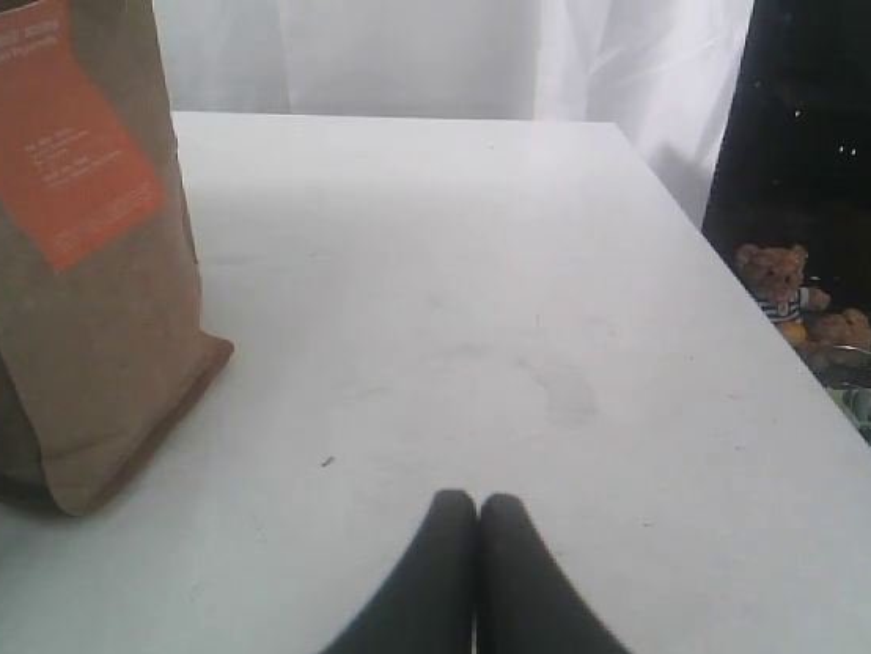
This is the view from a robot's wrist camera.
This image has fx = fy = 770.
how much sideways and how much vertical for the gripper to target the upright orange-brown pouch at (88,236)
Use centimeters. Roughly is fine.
left by 14 centimeters, up by 1 centimeter
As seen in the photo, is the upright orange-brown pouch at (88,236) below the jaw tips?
no
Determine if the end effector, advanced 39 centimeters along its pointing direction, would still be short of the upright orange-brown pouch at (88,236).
no
